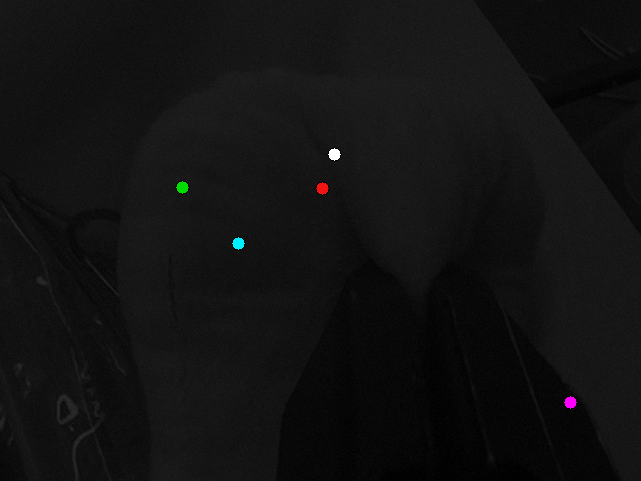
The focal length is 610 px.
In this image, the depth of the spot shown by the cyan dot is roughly nine centimetres.
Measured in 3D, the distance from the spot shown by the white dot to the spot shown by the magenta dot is five centimetres.
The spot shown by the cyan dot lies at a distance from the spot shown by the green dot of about one centimetre.
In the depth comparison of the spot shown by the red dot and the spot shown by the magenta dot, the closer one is the spot shown by the magenta dot.
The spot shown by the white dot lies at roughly nine centimetres from the camera.
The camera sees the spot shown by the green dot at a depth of nine centimetres.
